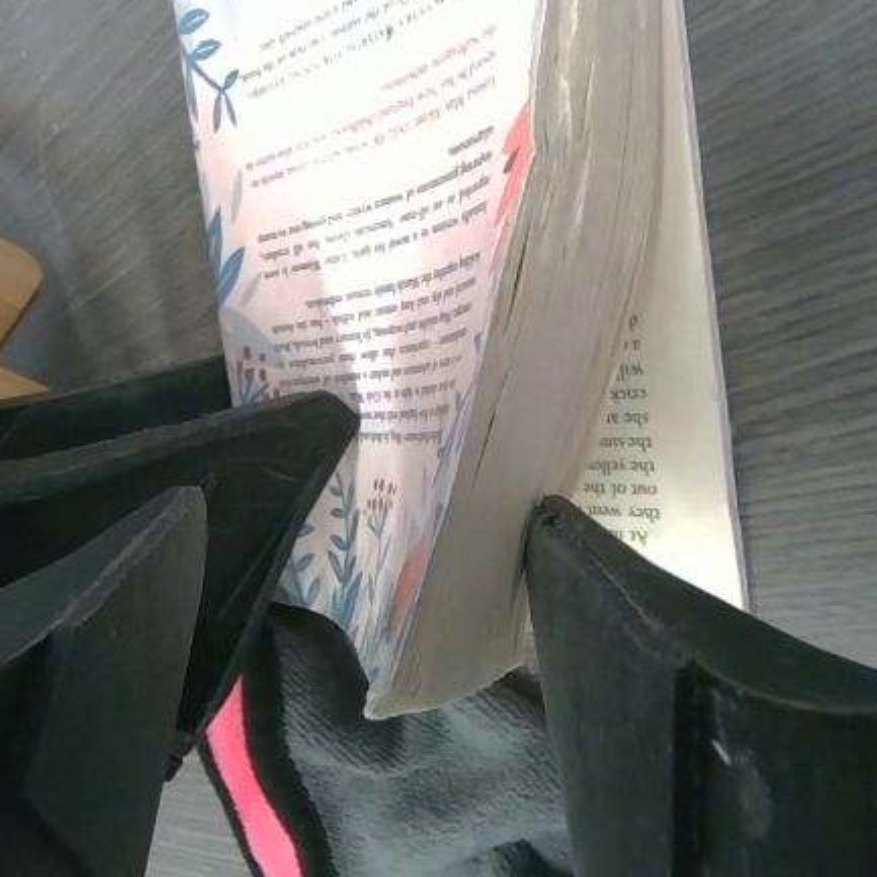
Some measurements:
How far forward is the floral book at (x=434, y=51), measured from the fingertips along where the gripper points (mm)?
82 mm in the pointing direction.
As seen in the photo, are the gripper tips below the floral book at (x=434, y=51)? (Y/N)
Y.
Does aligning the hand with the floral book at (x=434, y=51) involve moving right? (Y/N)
Y
